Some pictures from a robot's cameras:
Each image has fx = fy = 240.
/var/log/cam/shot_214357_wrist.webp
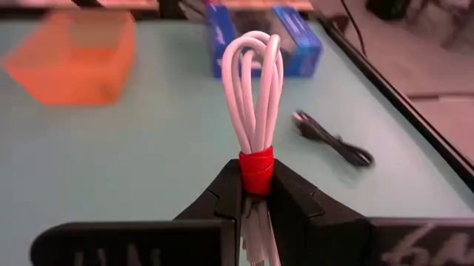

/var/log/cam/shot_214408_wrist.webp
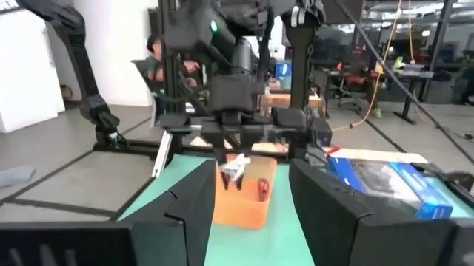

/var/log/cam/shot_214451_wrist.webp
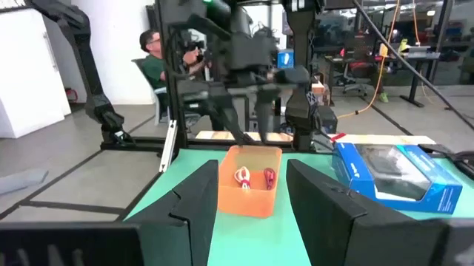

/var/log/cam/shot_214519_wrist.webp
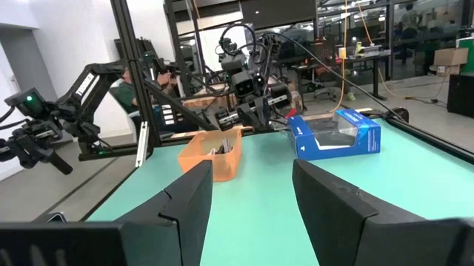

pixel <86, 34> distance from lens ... 3.58 m
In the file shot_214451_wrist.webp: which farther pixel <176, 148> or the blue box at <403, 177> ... pixel <176, 148>
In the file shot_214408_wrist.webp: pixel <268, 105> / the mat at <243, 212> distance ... 1.21 m
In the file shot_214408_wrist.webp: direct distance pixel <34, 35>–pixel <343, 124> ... 4.56 m
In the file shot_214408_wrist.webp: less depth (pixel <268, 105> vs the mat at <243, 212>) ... the mat at <243, 212>
